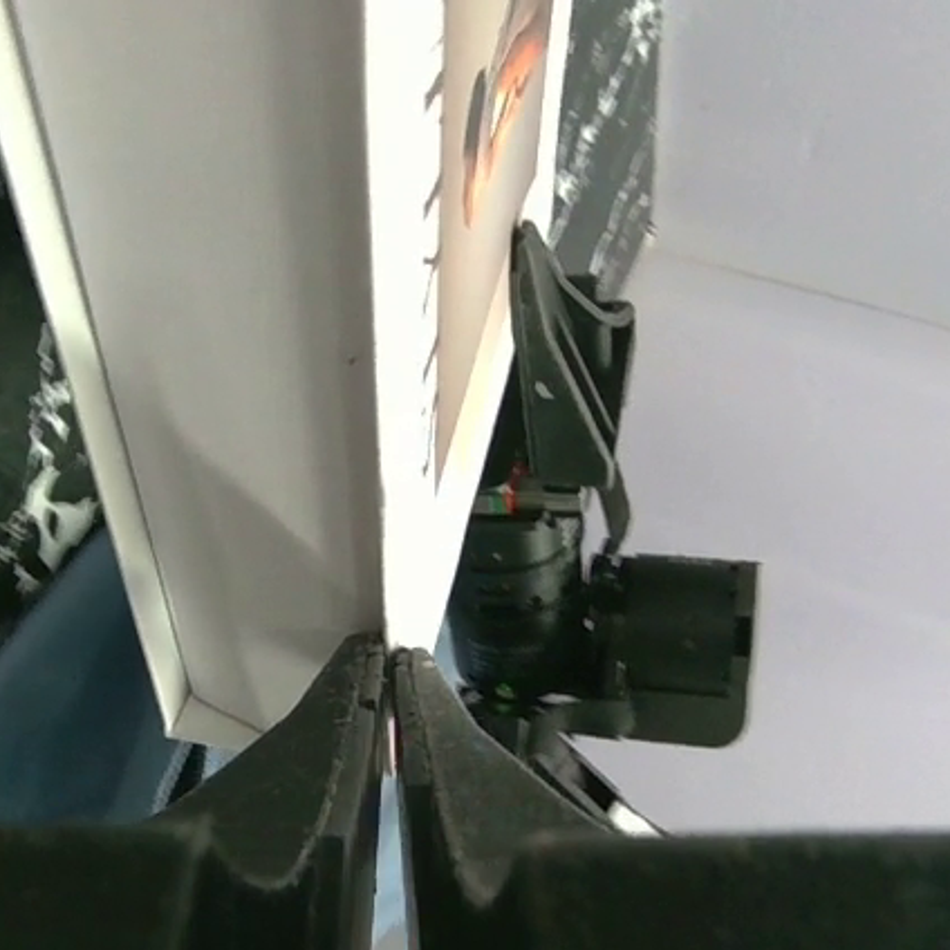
To line the gripper up with the white hardback book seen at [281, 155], it needs to move 1.0 cm left.
The distance between the lens and the white hardback book is 10.4 cm.
